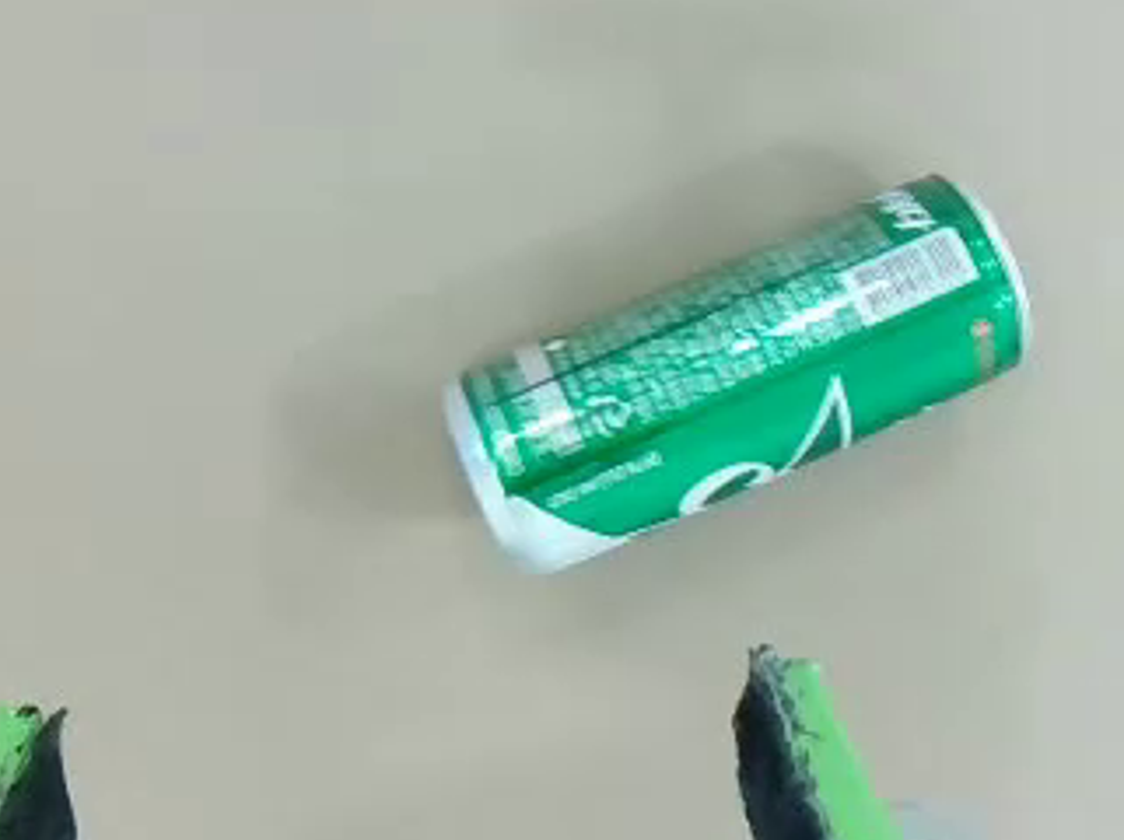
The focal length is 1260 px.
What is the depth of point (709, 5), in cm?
30.2
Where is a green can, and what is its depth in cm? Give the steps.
Location: (642, 418)
Edge pixels: (700, 274), (784, 471)
Size in pixels = sqrt((784 - 700)^2 + (471 - 274)^2) = 214 px
Physical size: about 5.0 cm
Distance from the camera = focal length * physical size / size in pixels = 1260 * 5.0 / 214 = 29.4 cm
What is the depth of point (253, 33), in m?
0.301
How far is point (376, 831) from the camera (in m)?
0.356
